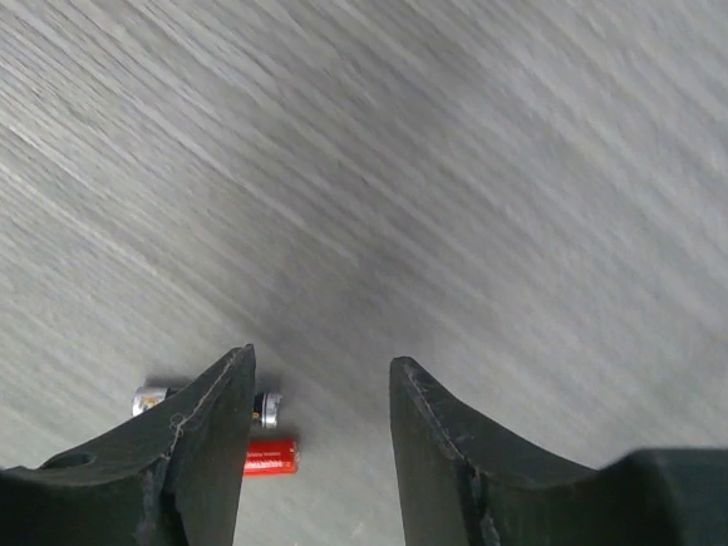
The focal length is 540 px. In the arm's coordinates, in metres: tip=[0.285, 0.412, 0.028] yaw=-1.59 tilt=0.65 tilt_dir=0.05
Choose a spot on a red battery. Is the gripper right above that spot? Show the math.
Red battery: at (270, 452)
Going straight down, the gripper lands at: (322, 352)
Offset right in the image ≈ -0.015 m
Offset up in the image ≈ -0.030 m
Image right, in the arm's axes = (cos(yaw), sin(yaw)) = (cos(-1.59), sin(-1.59)) = (-0.019, -1.000)
Image up, in the arm's axes = (-sin(yaw), cos(yaw)) = (1.000, -0.019)
Move = offset right * image right + offset up * image up = -0.015 * (-0.019, -1.000) + (-0.030) * (1.000, -0.019) = (-0.030, 0.016) m
New position = tip + move = (0.285, 0.412) + (-0.030, 0.016) = (0.255, 0.428) m
Distance to move = sqrt((-0.030)^2 + 0.016^2) = 0.034 m
Lined up (within 0.02 m)? 0.034 >= 0.02, so no
